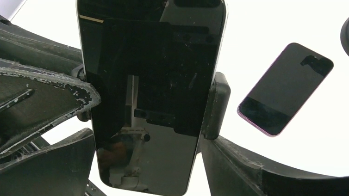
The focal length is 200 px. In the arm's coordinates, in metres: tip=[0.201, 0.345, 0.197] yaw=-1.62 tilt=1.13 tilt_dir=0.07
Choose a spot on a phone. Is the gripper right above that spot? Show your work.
Phone: pixel (151, 92)
Going straight down, the gripper lands at: (147, 134)
Offset right in the picture ≈ 0.012 m
Offset up in the picture ≈ 0.018 m
Picture right, in the arm's axes = (cos(yaw), sin(yaw)) = (cos(-1.62), sin(-1.62)) = (-0.049, -0.999)
Picture up, in the arm's axes = (-sin(yaw), cos(yaw)) = (0.999, -0.049)
Move = offset right × picture right + offset up × picture up = 0.012 × (-0.049, -0.999) + 0.018 × (0.999, -0.049) = (0.017, -0.013) m
Target = tip + move = (0.201, 0.345) + (0.017, -0.013) = (0.218, 0.332) m
Distance to move = √(0.017² + (-0.013)²) = 0.021 m
Lined up (within 0.02 m)? 0.021 ≥ 0.02, so no
